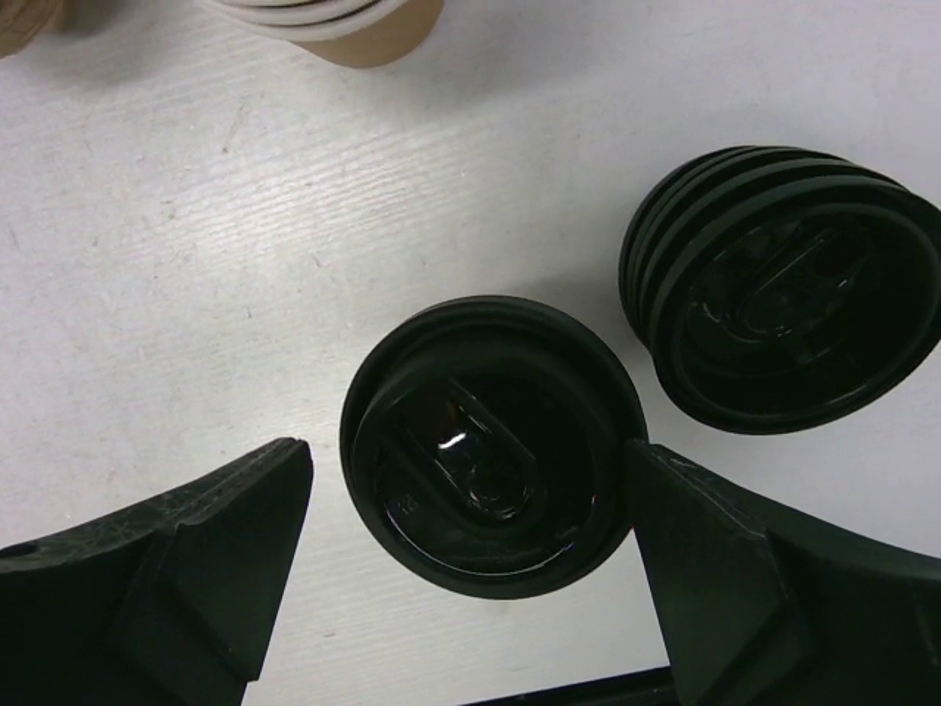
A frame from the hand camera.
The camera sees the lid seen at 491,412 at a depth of 13 cm.
